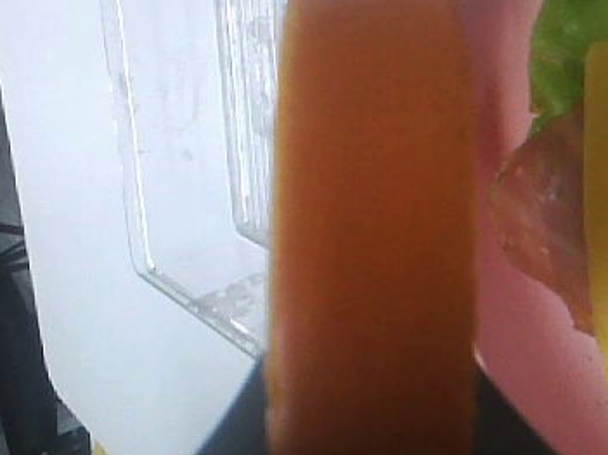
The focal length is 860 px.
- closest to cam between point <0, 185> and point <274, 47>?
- Point <274, 47> is closer.
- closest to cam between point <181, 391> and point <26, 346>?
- Point <181, 391> is closer.
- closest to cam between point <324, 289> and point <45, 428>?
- Point <324, 289> is closer.
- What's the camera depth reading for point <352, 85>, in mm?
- I'd say 79 mm.
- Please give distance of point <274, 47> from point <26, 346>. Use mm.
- Just about 2706 mm.
